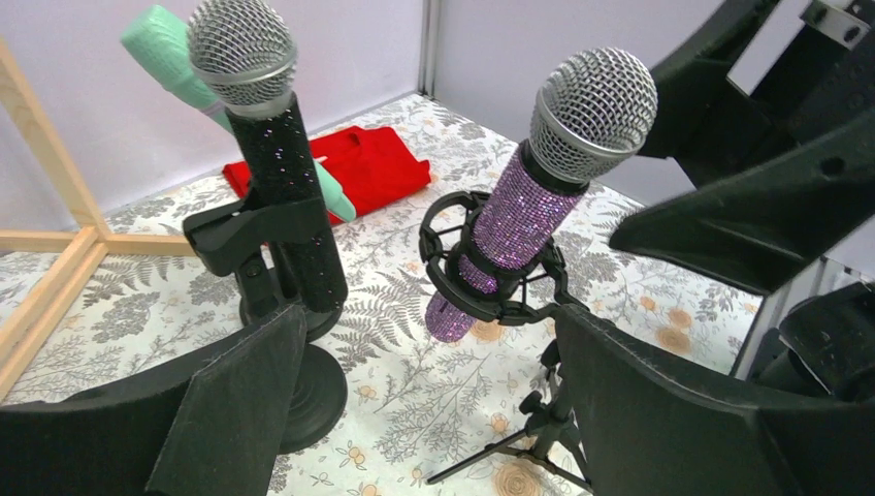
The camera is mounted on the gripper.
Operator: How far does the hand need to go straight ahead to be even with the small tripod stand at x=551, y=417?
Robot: ~3.7 centimeters
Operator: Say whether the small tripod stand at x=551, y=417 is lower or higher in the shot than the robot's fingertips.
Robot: lower
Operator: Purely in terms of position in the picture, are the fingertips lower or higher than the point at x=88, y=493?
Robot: higher
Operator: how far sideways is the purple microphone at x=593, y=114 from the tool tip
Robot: right 6.4 centimeters
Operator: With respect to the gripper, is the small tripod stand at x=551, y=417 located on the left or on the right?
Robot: right
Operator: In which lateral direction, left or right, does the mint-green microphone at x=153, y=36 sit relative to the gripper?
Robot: left
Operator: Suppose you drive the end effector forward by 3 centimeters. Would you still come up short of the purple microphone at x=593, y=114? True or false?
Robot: true
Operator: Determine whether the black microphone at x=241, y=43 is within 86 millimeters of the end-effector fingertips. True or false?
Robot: false
